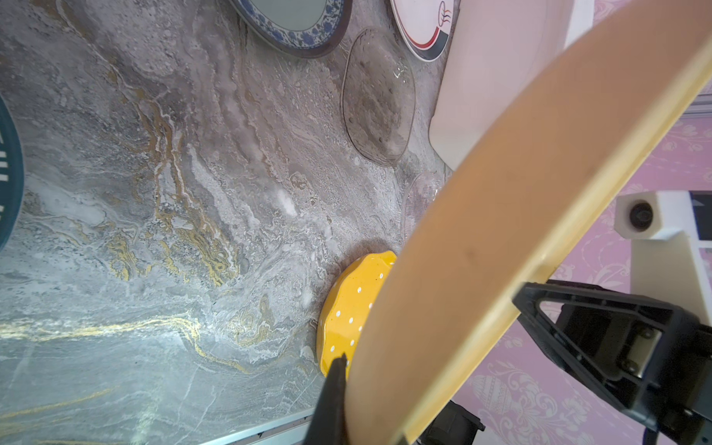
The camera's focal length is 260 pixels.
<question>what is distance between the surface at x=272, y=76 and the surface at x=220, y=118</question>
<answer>6.5 centimeters</answer>
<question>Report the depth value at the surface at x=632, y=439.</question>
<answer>54.6 centimeters</answer>
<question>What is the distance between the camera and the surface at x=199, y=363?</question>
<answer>23.4 centimeters</answer>
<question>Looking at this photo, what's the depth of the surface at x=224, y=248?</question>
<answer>23.4 centimeters</answer>
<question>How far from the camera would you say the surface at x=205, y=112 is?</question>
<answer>20.7 centimeters</answer>
